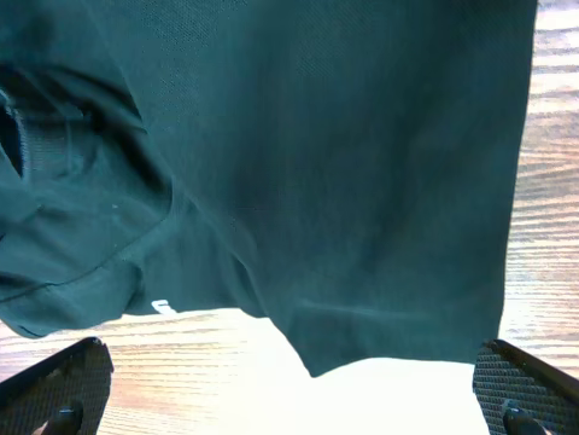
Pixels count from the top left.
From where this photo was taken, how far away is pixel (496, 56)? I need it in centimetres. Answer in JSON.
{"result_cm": 13.4}

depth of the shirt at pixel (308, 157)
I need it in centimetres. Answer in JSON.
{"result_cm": 16.1}

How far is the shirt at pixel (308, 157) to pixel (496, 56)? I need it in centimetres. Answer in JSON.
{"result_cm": 7.6}

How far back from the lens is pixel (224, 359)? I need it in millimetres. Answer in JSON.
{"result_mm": 265}

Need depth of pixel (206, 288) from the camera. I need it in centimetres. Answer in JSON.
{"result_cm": 21.9}

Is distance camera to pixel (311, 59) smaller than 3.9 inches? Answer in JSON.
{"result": false}

